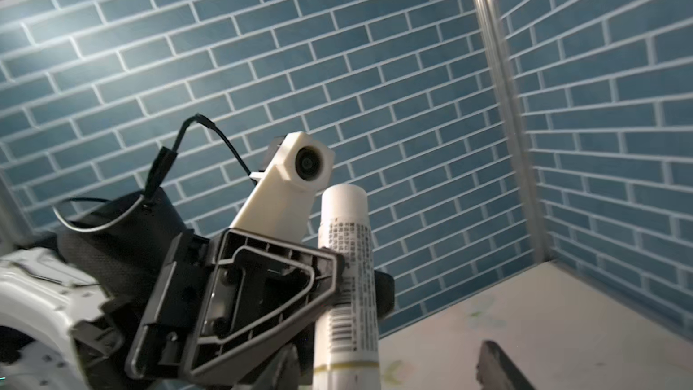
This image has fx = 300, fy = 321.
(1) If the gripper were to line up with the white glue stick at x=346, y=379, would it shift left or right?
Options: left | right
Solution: left
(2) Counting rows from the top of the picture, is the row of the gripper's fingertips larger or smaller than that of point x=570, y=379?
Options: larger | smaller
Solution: smaller
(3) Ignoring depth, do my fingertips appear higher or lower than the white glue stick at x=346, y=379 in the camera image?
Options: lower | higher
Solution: higher
